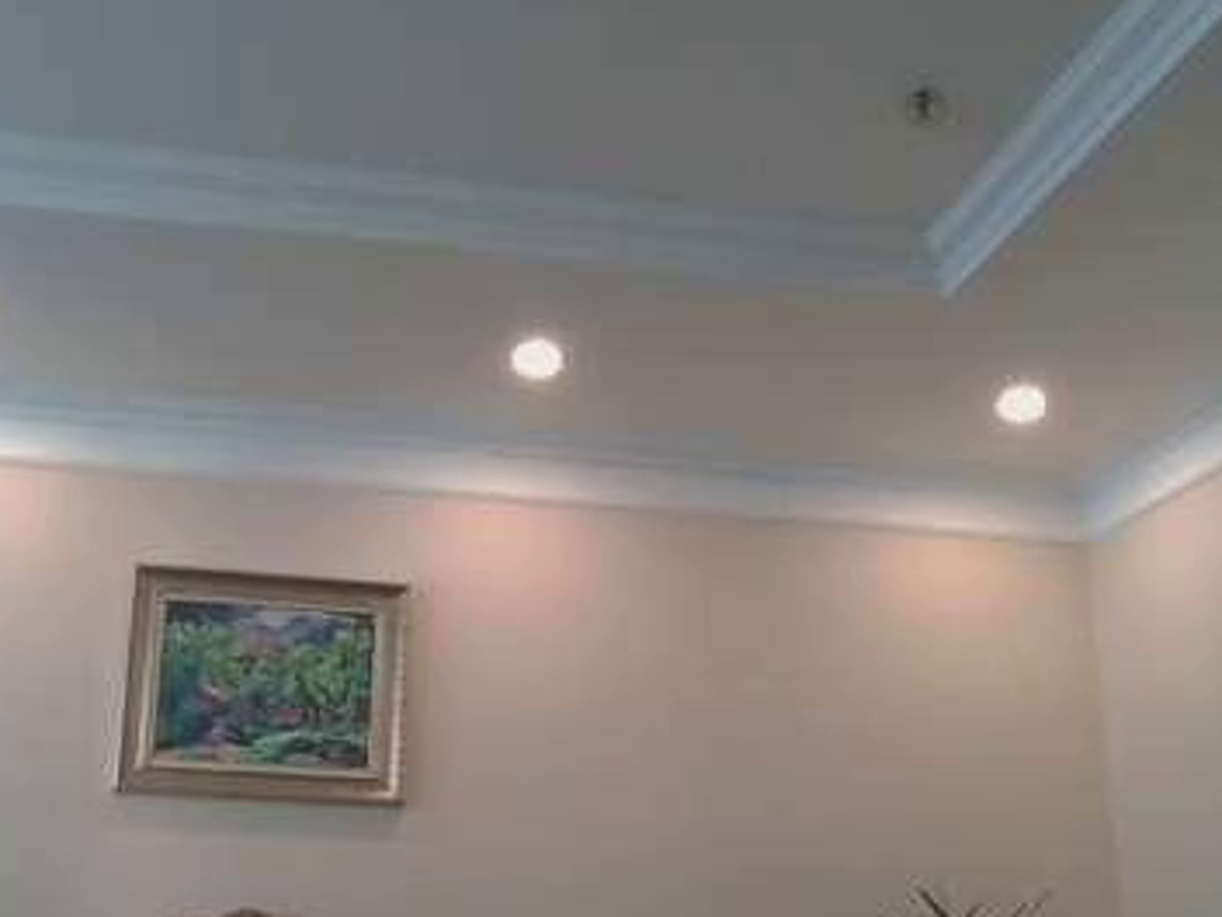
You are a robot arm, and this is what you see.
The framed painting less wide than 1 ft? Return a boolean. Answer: false
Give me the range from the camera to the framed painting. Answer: 12.5 ft
